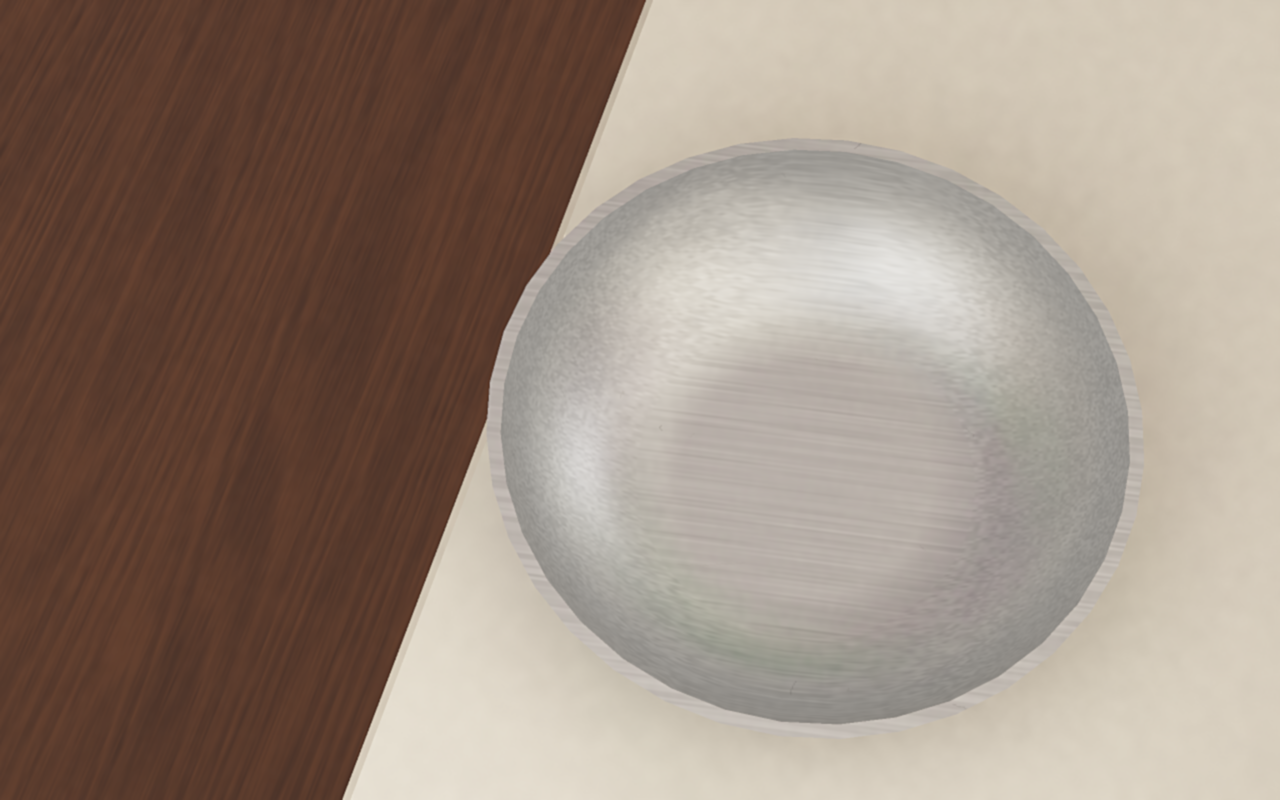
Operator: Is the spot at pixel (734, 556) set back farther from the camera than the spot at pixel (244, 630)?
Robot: No
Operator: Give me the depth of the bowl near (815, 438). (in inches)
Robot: It's 22.5 in away.
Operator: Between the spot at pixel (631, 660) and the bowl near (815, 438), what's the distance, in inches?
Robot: Around 3.0 in.
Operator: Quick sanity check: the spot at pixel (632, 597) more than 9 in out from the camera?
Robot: Yes
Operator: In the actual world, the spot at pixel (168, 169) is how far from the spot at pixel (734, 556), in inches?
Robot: They're about 34.4 in apart.
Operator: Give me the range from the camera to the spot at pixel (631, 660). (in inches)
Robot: 20.7 in, roughly.
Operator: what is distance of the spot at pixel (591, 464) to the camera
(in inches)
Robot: Roughly 22.2 in from the viewpoint.
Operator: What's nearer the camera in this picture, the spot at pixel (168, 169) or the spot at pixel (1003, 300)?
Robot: The spot at pixel (1003, 300) is in front.
